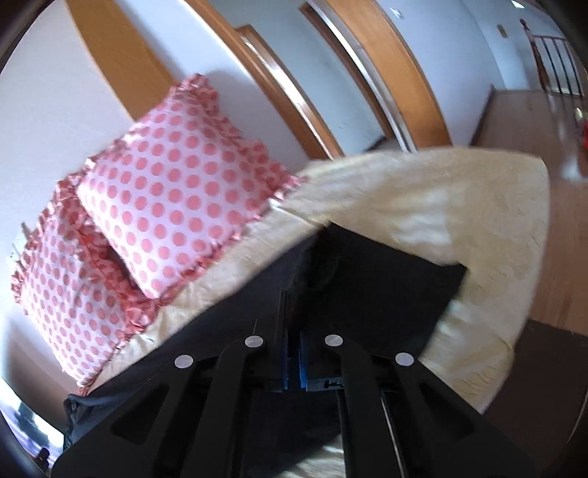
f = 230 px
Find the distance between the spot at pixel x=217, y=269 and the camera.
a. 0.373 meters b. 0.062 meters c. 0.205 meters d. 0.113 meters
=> a
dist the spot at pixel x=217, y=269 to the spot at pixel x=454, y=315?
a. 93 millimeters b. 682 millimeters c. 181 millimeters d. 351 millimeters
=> d
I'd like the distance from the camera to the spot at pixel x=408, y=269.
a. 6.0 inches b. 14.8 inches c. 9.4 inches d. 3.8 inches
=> a
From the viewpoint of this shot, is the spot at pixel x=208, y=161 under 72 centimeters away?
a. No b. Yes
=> b
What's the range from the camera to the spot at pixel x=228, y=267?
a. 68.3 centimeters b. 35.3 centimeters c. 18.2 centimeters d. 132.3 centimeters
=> b
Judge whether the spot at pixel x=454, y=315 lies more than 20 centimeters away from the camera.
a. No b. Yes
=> a
